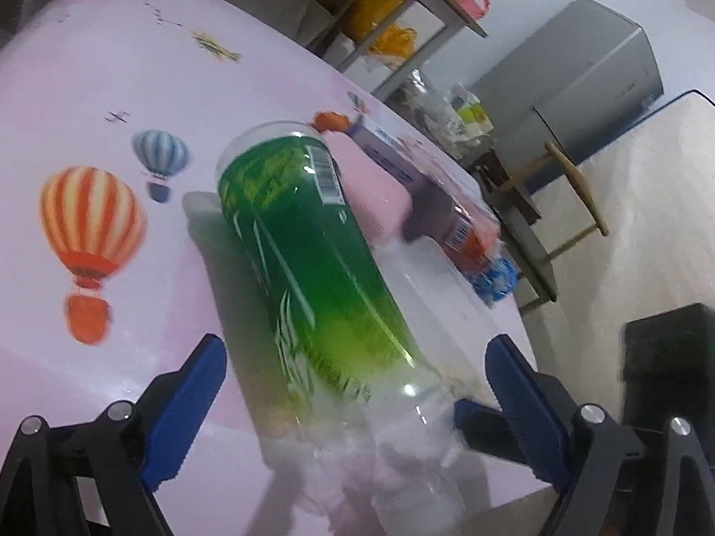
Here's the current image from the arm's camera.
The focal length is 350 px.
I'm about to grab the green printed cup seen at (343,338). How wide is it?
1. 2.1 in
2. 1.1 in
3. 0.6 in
1
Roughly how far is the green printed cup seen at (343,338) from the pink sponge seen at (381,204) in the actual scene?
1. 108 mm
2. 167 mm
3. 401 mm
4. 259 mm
2
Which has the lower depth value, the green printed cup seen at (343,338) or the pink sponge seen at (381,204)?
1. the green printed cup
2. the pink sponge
1
